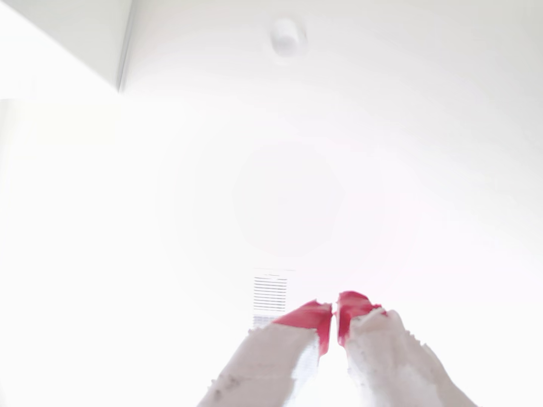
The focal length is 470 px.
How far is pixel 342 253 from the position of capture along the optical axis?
65.8 cm

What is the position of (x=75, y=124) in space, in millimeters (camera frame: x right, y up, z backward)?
(-329, 133, -700)

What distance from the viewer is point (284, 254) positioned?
0.663 meters

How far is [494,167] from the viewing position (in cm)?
64.7

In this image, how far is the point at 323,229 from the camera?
66.1 cm

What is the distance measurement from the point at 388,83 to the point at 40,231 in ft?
2.018

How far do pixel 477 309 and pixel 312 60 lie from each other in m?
0.457

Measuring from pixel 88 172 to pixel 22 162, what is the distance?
0.505 feet

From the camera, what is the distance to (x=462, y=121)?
653 mm

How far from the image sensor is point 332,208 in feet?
2.170

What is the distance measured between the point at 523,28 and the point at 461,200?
34.4 cm

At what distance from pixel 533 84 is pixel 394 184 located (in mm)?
313

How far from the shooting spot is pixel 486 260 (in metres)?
0.643

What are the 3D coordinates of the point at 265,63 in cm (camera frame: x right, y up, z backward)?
(-1.1, 21.3, -67.7)

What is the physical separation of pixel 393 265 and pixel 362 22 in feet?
1.238

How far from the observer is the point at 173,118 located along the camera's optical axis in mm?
684

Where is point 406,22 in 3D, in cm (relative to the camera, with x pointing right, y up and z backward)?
(21.1, 29.1, -66.3)

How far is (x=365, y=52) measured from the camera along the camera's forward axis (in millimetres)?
666
